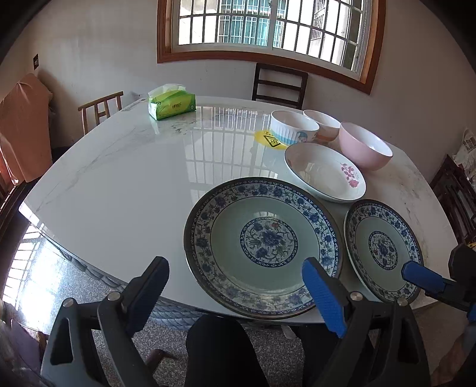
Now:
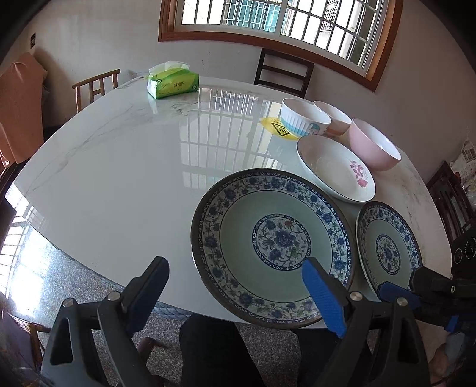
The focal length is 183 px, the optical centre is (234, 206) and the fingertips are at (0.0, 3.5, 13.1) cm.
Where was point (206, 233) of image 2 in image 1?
[198, 234]
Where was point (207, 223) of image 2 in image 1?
[199, 227]
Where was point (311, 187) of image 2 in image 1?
[297, 191]
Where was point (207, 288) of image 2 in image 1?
[197, 281]
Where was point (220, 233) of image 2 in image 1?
[210, 235]
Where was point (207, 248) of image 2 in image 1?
[198, 247]
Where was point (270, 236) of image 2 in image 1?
[257, 236]
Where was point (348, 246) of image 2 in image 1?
[336, 243]
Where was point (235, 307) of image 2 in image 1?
[221, 297]
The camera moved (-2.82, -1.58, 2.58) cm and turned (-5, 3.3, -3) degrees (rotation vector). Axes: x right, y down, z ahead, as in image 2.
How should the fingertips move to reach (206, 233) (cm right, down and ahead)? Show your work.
In image 1: (198, 234)
Lens distortion: small
Without the rotation = (198, 234) rotated by (5, -3.3, 3) degrees = (186, 216)
Parallax in x = 186 − 206 = -20 px
Pixels from centre = 186 − 234 = -48 px
Depth = (focal length × move right − pixels from centre × move ahead) / parallax = (183 × (-2.82) − (-48) × 2.58) / (-20) = (-516.06 − (-123.84)) / (-20) = -392.22 / (-20) = 19.6 cm
Right of the camera = (x − centre x) × depth / focal length = (206 − 234) × 19.6 / 183 = -3.0 cm
Down from the camera = (y − centre y) × depth / focal length = (233 − 206) × 19.6 / 183 = 2.9 cm
Offset = (right, down, depth) − fingertips = (-3.0, 2.9, 19.6) − (0.0, 3.5, 13.1) = (-3.0, -0.6, 6.5) cm
Would the fingertips close on that exact spot? no
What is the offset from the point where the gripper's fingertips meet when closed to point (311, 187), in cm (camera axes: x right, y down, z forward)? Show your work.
In image 1: (297, 191)
Lens distortion: too large to triangulate
Estimated depth ≈ 24.9 cm
Right of the camera ≈ 11.1 cm
Down from the camera ≈ -2.7 cm
Offset = (right, down, depth) − fingertips = (11.1, -2.7, 24.9) − (0.0, 3.5, 13.1) = (11.1, -6.2, 11.8) cm
Would the fingertips close on that exact spot? no
